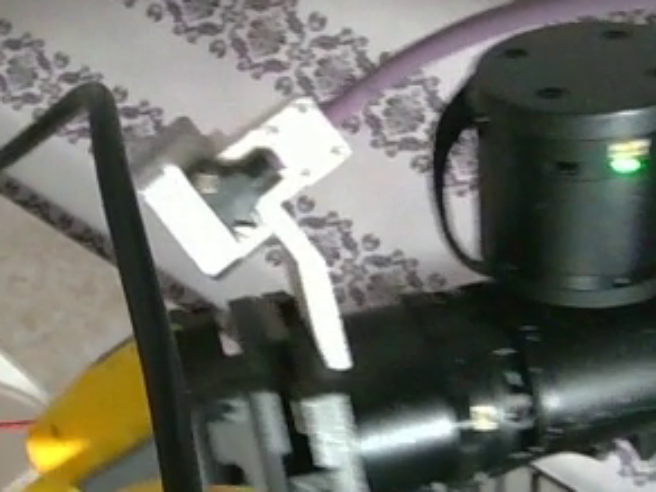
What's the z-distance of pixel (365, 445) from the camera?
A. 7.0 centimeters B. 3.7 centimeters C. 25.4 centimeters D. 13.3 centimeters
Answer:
C
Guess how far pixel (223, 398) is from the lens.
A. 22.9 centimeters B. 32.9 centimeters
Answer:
A
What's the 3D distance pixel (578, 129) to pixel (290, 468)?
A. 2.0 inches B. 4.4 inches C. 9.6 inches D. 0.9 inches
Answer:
B
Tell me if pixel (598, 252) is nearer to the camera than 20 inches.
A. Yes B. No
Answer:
A
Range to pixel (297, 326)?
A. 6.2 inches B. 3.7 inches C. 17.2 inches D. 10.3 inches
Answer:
D
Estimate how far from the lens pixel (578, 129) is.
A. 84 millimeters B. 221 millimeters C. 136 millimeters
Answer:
B
